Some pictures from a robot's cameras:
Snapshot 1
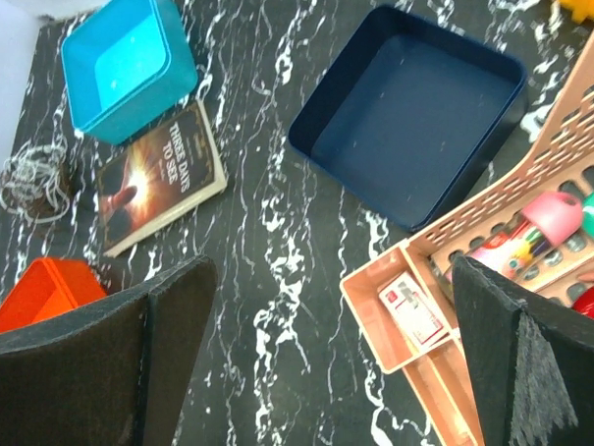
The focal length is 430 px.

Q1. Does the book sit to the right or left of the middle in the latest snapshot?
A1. left

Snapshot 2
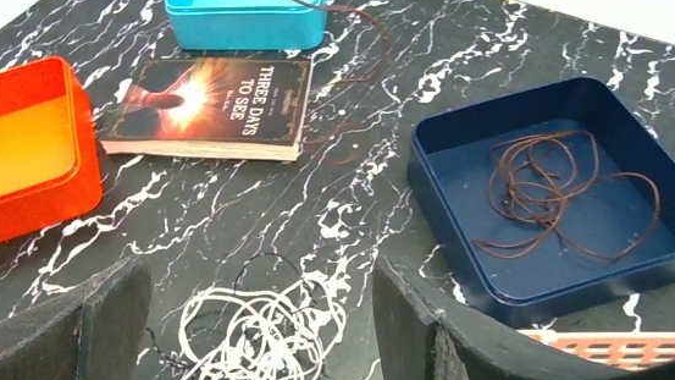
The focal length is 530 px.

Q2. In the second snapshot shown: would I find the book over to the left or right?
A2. left

